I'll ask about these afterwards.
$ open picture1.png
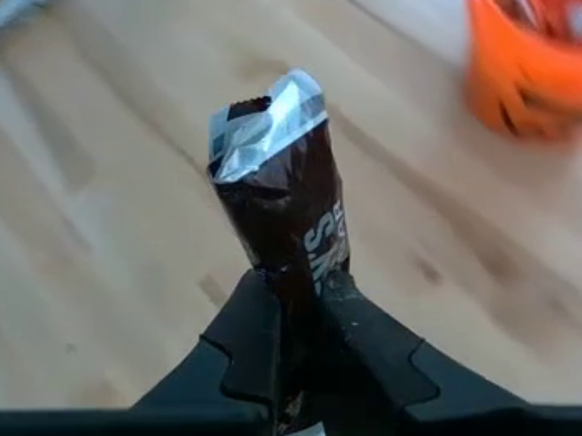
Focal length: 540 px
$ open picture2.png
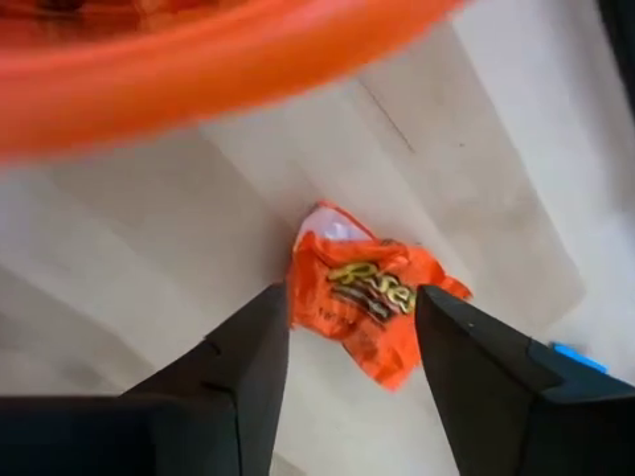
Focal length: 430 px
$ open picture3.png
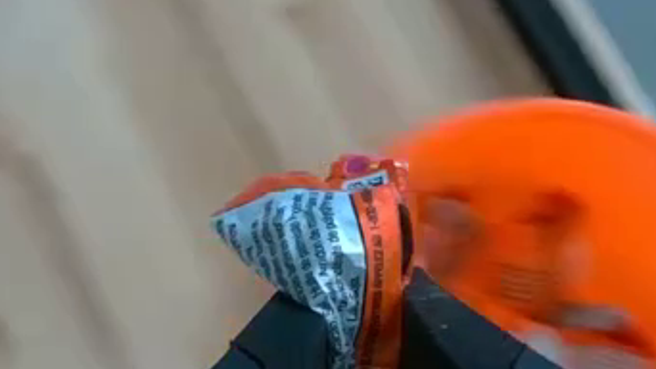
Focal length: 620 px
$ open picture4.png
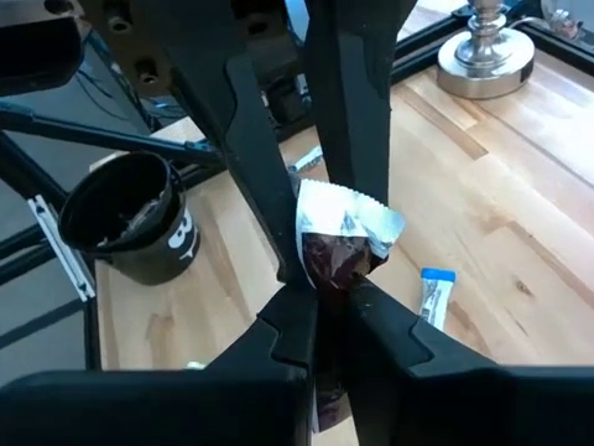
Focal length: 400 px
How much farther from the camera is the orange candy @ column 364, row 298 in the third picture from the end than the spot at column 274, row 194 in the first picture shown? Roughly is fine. 0.07 m
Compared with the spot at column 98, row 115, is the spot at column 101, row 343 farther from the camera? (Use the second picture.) Yes
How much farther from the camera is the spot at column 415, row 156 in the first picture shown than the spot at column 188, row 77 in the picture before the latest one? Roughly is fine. 0.13 m
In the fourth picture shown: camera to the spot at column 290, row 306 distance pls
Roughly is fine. 0.08 m
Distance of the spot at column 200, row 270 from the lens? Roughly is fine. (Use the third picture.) 0.28 m
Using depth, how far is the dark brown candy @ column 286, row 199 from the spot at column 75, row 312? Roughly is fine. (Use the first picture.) 0.34 m
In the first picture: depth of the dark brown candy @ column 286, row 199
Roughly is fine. 0.09 m
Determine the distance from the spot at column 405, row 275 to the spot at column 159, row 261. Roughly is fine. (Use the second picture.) 0.09 m
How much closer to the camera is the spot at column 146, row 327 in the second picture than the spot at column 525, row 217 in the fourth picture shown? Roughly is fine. 0.28 m
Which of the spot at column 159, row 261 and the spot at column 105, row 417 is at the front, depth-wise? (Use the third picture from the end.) The spot at column 105, row 417
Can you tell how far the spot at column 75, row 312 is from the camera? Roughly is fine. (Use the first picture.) 0.38 m
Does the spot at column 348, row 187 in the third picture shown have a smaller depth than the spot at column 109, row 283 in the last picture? Yes
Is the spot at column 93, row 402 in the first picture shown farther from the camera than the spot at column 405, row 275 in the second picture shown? Yes
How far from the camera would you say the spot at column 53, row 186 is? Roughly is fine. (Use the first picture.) 0.43 m
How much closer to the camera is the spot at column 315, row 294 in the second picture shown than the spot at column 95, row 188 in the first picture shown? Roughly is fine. 0.27 m
